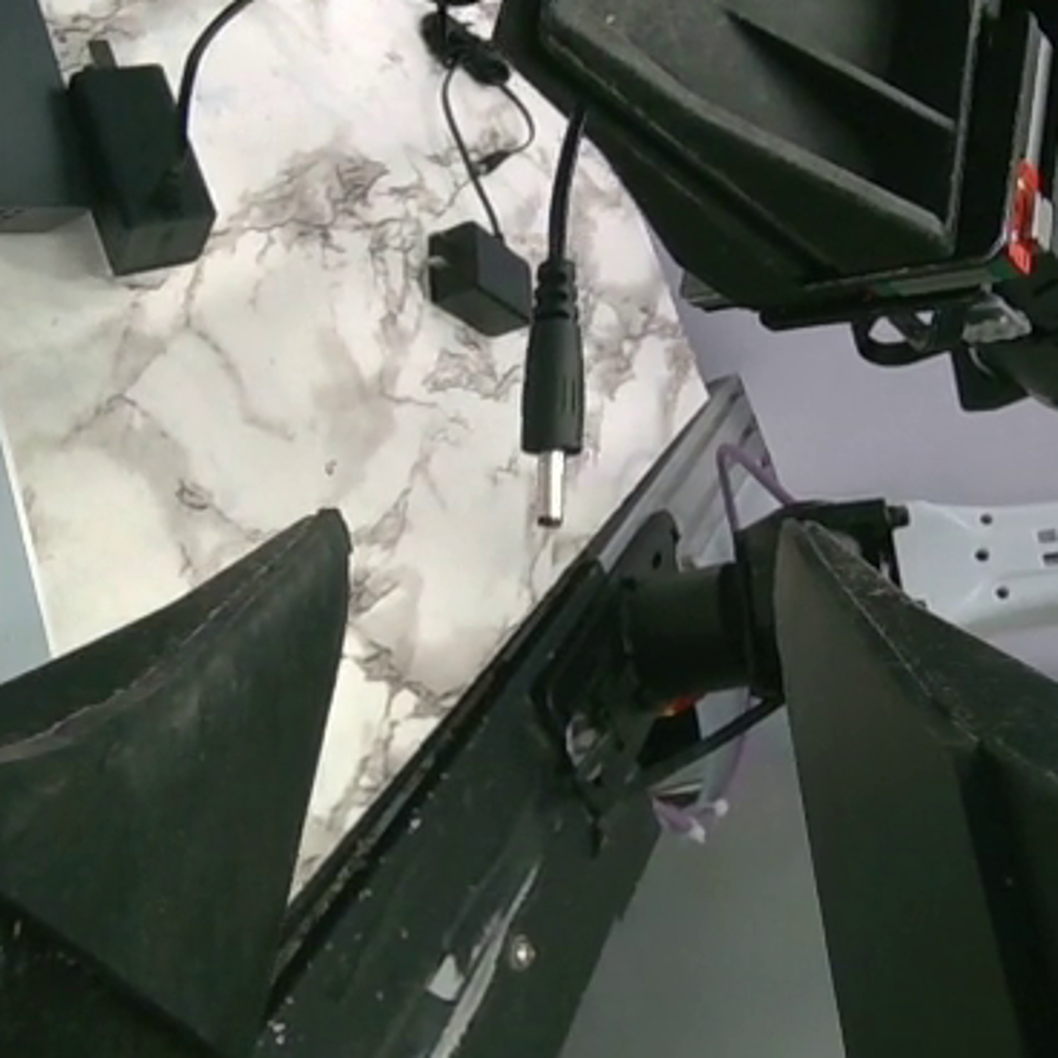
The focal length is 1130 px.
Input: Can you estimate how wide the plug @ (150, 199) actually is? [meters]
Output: 0.027 m
